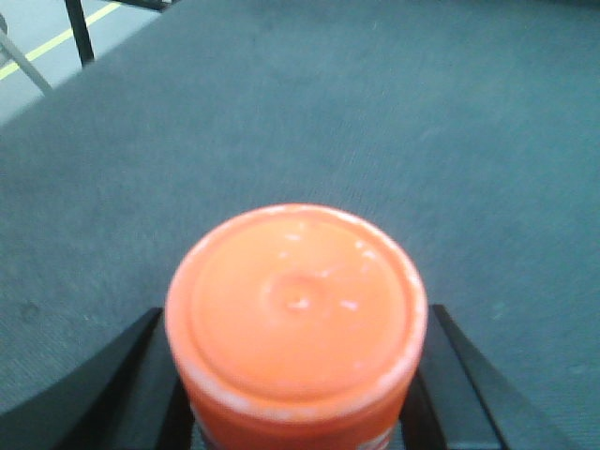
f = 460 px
Give an estimate of the distance between pixel (328, 353) and the orange round-topped cylinder at (295, 305). (in cm) Just the number. -> 1.0
With the orange round-topped cylinder at (295, 305) as zero, what's the depth of pixel (168, 168) in cm? Just the number. -> 24.2
At what distance from the camera does pixel (83, 313) appear in cm? Just the number. -> 23.2
Camera-to-pixel (73, 407) range in cm? Just the number. -> 6.9
